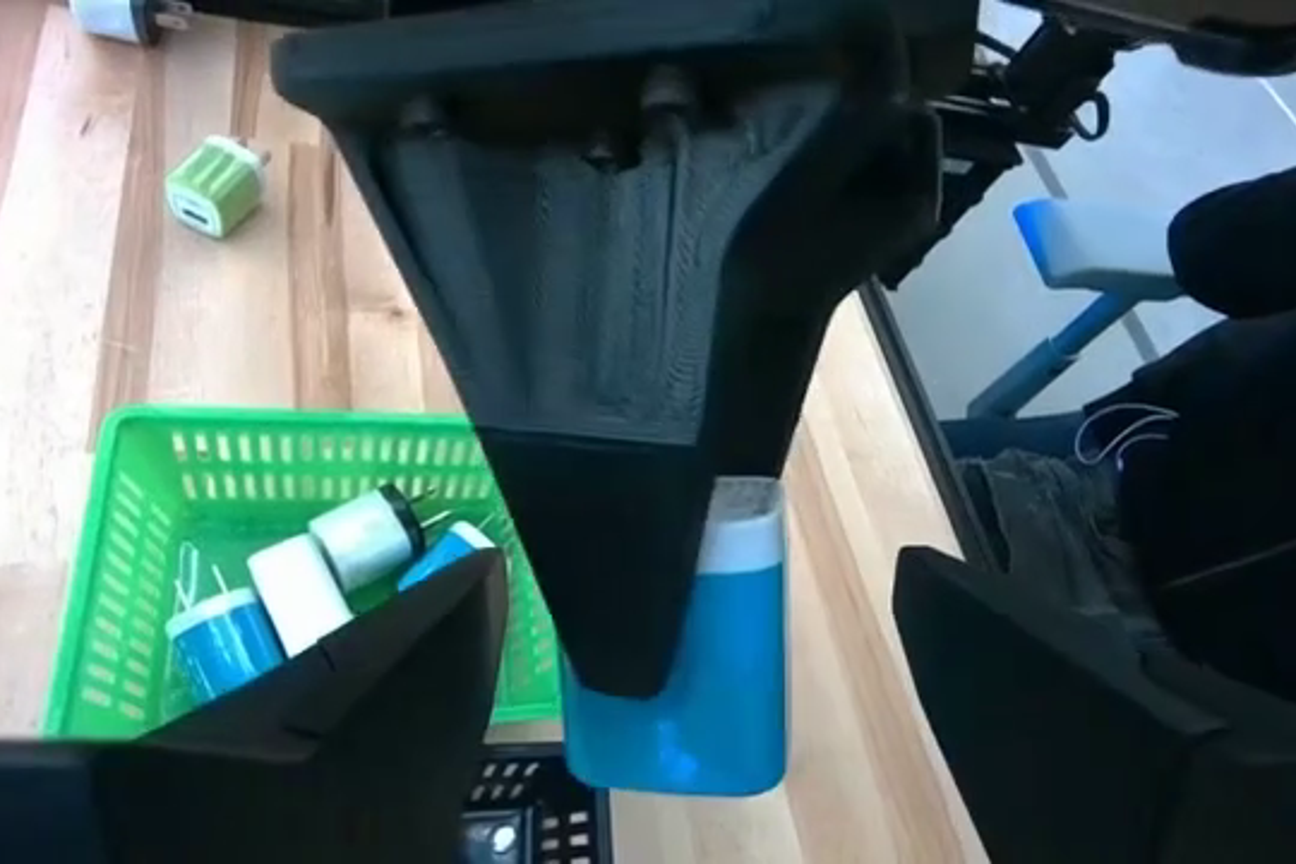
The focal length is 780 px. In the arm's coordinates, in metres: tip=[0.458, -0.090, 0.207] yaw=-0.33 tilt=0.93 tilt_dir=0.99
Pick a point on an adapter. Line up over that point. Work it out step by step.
Adapter: at (716, 646)
Going straight down, the gripper lands at: (707, 574)
Error right in the image: about -0.002 m
Error up in the image: about -0.012 m
Image right, in the arm's axes = (cos(yaw), sin(yaw)) = (cos(-0.33), sin(-0.33)) = (0.946, -0.324)
Image up, in the arm's axes = (-sin(yaw), cos(yaw)) = (0.324, 0.946)
Move = error right * image right + error up * image up = -0.002 * (0.946, -0.324) + (-0.012) * (0.324, 0.946) = (-0.006, -0.011) m
Goal = tip + move = (0.458, -0.090) + (-0.006, -0.011) = (0.452, -0.101) m
Distance to move = sqrt((-0.006)^2 + (-0.011)^2) = 0.013 m
Lined up before moving (within 0.02 m)? 0.013 < 0.02, so yes
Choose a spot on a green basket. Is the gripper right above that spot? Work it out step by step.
Green basket: at (147, 553)
Going straight down, the gripper lands at: (707, 574)
Error right in the image: about -0.127 m
Error up in the image: about 0.066 m
Image right, in the arm's axes = (cos(yaw), sin(yaw)) = (cos(-0.33), sin(-0.33)) = (0.946, -0.324)
Image up, in the arm's axes = (-sin(yaw), cos(yaw)) = (0.324, 0.946)
Move = error right * image right + error up * image up = -0.127 * (0.946, -0.324) + 0.066 * (0.324, 0.946) = (-0.099, 0.104) m
Goal = tip + move = (0.458, -0.090) + (-0.099, 0.104) = (0.359, 0.014) m
Distance to move = sqrt((-0.099)^2 + 0.104^2) = 0.144 m
Lined up (within 0.02 m)? 0.144 >= 0.02, so no
